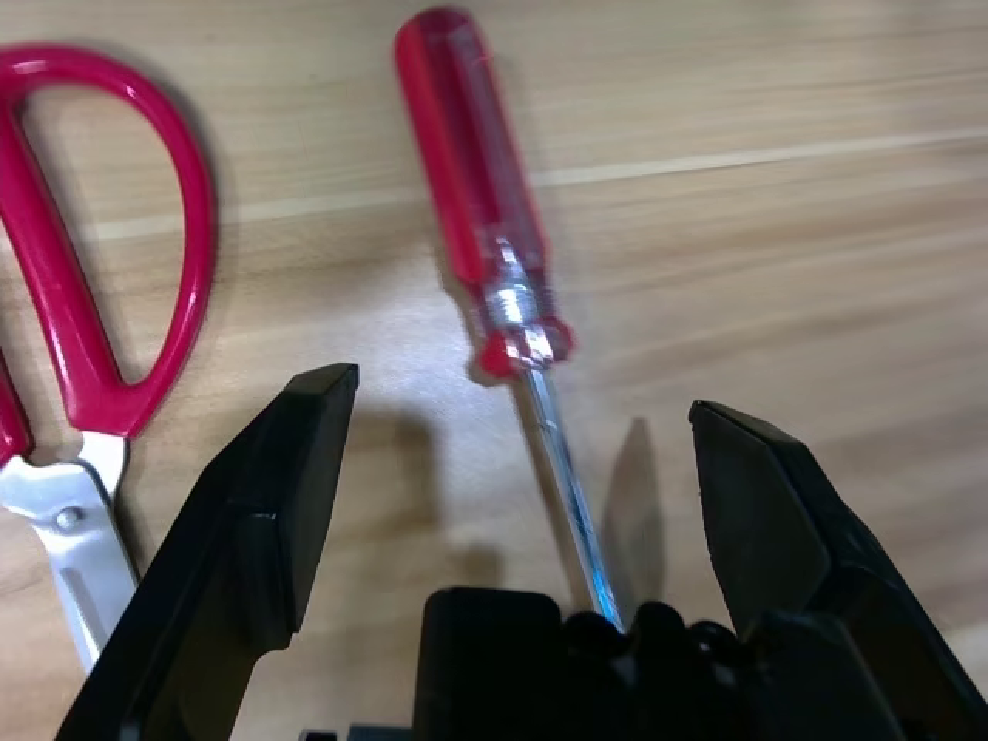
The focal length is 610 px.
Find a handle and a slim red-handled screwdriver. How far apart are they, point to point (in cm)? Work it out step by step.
Handle: pixel (108, 405), depth ≈ 12.8 cm
Slim red-handled screwdriver: pixel (496, 243), depth ≈ 12.9 cm
Offset in the image plane ≈ 8.8 cm
Depth offset = 12.9 − 12.8 = 0.1 cm
Straight-line distance = √(offset in the image plane² + depth offset²) = √(8.8² + 0.1²) = 8.8 cm
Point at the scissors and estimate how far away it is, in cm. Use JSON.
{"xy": [67, 497], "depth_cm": 12.5}
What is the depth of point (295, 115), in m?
0.145
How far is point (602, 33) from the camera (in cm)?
15.3
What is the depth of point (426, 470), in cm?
13.6
